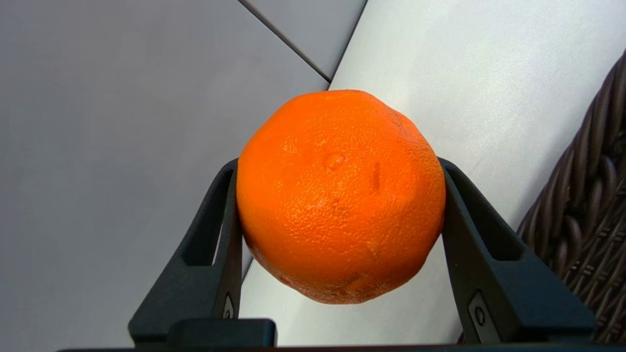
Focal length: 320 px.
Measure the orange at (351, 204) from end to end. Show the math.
Physical size ≈ 6.1 cm
Opposite edges: (250, 139), (428, 253)
Apparent size = √((428 - 250)² + (253 - 139)²) = 211 px
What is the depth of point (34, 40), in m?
0.110
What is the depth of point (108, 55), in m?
0.129
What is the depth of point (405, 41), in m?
0.238
